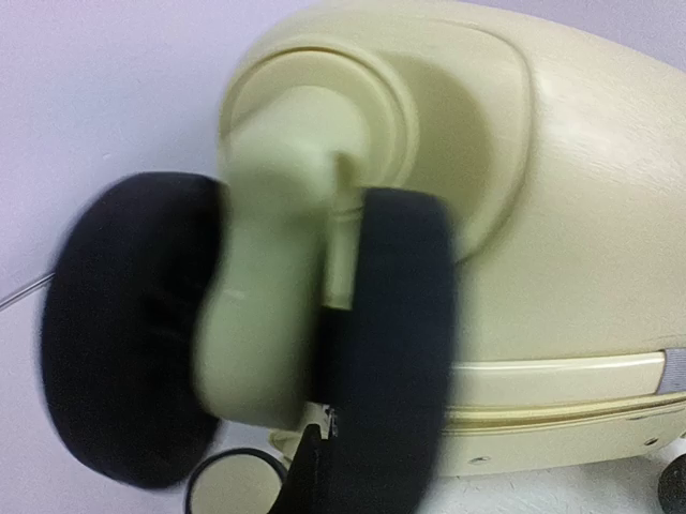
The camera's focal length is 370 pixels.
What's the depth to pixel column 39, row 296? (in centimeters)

29.3 centimeters.

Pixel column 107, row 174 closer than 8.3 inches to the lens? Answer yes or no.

No.

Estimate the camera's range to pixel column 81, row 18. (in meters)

0.261 meters.

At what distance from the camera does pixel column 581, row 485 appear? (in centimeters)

16.8 centimeters.

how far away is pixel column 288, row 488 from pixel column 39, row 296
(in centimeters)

37.6 centimeters.

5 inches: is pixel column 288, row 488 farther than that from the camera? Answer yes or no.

No.

